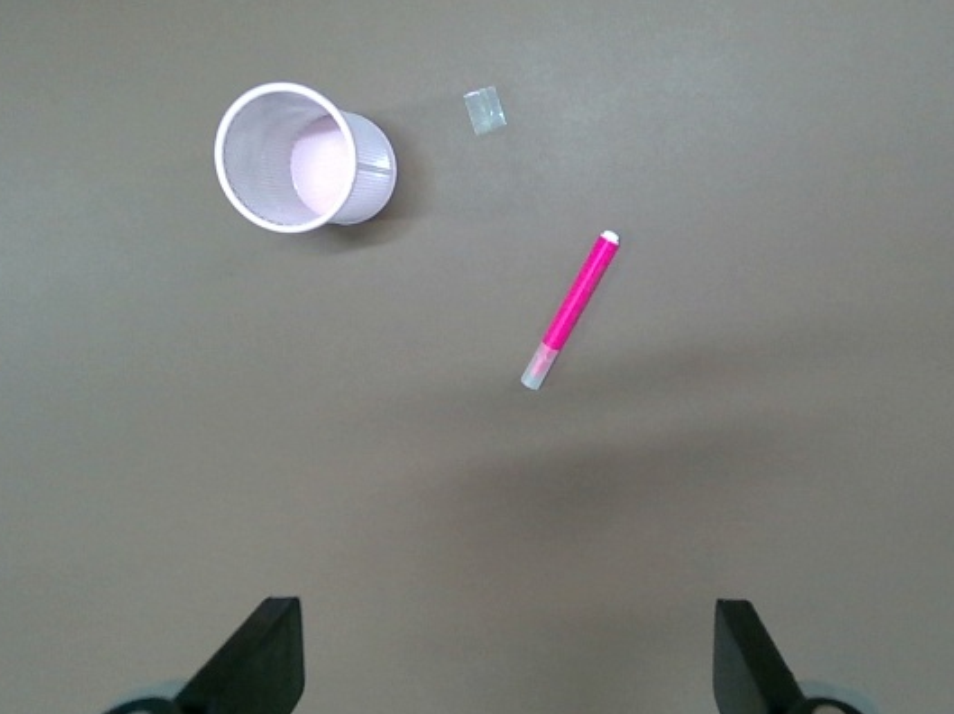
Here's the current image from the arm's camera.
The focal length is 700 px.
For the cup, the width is 0.113 m.
